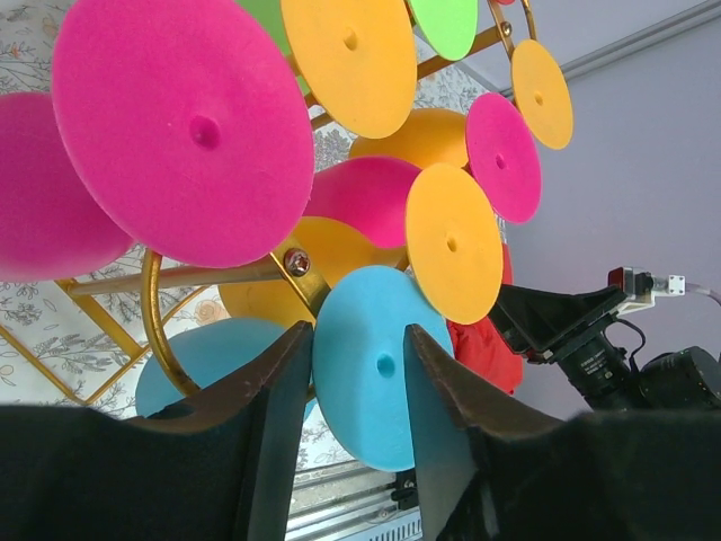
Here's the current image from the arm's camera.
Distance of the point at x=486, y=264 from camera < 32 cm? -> yes
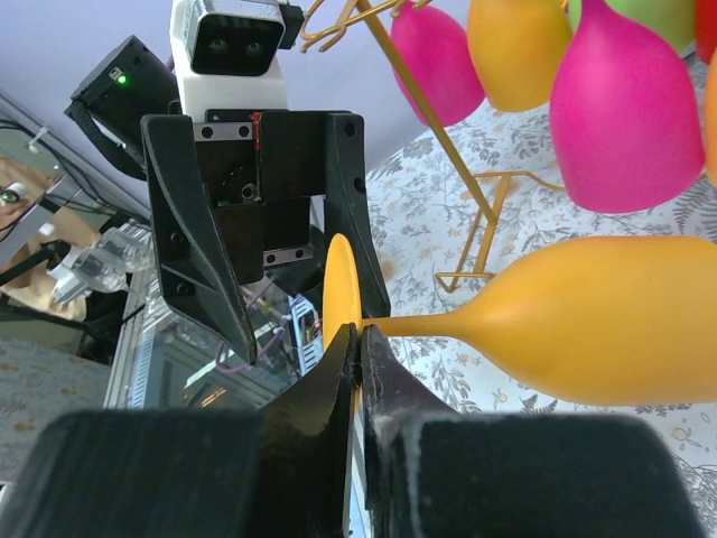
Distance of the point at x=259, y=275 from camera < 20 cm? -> no
